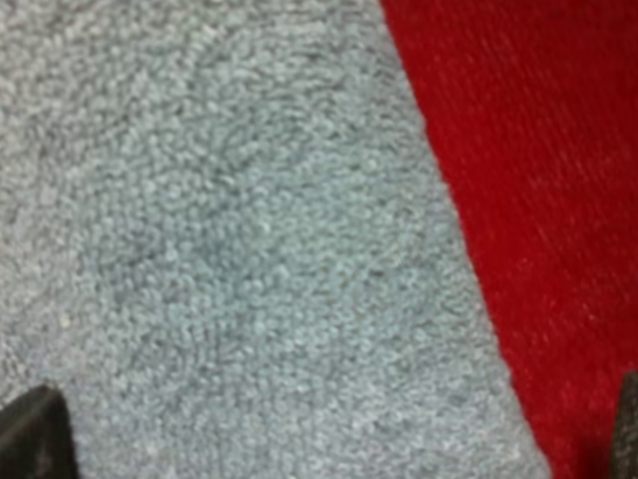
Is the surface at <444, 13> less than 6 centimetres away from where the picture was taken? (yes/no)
No

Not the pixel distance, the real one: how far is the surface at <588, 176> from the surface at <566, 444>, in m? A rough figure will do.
0.06 metres

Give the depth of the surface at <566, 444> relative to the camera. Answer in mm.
154 millimetres

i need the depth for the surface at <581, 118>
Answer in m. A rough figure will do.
0.16 metres

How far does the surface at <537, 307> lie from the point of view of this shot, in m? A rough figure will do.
0.15 metres

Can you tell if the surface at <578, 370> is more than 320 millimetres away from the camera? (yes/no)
No

